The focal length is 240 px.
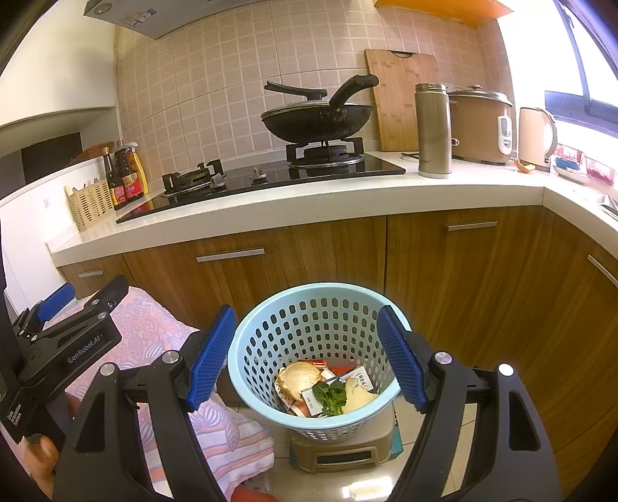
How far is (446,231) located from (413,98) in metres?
0.648

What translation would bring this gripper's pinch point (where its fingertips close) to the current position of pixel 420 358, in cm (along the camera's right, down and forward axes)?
(4.0, 0.3, -5.6)

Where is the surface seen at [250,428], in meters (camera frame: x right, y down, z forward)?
(-0.082, 0.253, 0.264)

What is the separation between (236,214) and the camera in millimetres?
388

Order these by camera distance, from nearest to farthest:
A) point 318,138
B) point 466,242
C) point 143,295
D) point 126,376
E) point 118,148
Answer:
point 126,376 → point 143,295 → point 466,242 → point 318,138 → point 118,148

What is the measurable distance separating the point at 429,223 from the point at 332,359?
14.09 inches

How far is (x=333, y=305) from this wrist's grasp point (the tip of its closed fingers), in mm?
321

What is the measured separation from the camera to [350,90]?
0.336m

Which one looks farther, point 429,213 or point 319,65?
point 319,65

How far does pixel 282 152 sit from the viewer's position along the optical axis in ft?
2.896

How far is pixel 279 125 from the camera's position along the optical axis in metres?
0.535

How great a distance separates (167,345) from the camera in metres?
0.262

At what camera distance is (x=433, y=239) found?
0.431 m

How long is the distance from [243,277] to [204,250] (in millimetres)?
97

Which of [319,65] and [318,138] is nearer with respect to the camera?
[318,138]

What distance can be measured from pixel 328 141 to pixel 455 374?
65.0 cm

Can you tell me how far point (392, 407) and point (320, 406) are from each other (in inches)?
7.87

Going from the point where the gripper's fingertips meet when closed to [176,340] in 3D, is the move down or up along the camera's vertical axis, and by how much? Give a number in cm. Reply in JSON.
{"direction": "down", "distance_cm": 8.7}

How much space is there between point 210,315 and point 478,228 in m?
0.646

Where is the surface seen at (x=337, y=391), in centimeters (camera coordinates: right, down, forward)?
(5.0, 24.5, 36.4)

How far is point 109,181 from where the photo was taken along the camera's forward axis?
2.177 ft

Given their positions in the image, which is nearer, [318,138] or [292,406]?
[292,406]

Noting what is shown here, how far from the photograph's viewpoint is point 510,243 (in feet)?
1.424

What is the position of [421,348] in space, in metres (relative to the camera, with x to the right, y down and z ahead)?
(0.044, 0.037, 0.079)

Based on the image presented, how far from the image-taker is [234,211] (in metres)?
0.387

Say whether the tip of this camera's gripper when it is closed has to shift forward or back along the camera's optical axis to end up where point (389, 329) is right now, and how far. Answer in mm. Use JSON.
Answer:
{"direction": "back", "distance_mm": 32}

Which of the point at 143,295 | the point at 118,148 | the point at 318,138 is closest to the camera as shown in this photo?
the point at 143,295
